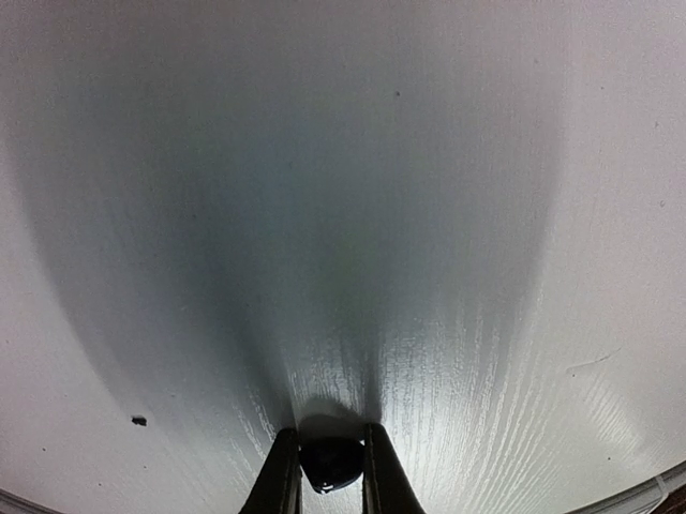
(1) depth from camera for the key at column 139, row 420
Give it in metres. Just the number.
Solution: Not visible.
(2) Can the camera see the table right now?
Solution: Yep.
